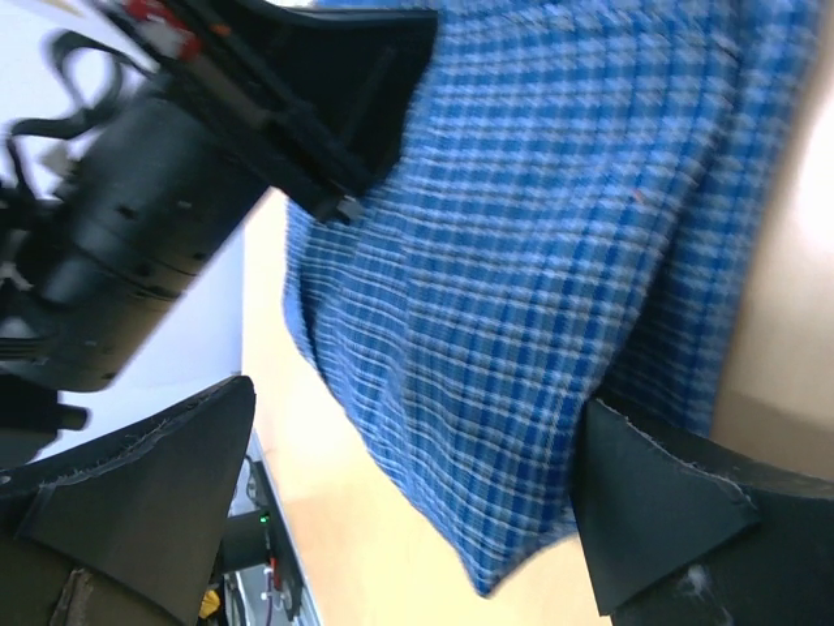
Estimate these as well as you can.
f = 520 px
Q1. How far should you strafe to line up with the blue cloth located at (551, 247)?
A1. 3.8 centimetres to the right

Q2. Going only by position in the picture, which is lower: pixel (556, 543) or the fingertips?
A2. pixel (556, 543)

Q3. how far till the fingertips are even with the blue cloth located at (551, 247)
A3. around 1.4 centimetres

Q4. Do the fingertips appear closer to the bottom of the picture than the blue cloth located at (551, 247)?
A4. yes

